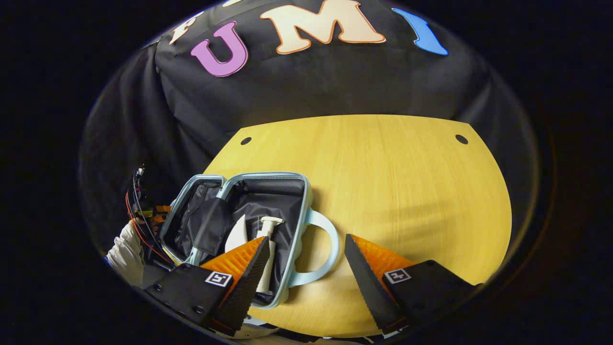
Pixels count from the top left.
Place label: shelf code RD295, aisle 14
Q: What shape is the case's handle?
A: A curved loop
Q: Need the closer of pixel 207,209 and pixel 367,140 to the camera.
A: pixel 207,209
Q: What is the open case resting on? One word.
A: Table
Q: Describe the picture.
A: A fisheye view shows a gripper with two orange and black fingers over a wooden table, where an open pale blue case holds white items, with large colourful letters on a black cloth behind.
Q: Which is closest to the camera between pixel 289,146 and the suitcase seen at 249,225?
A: the suitcase seen at 249,225
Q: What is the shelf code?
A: The shelf code is RD295.
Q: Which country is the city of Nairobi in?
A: Nairobi is in Kenya.
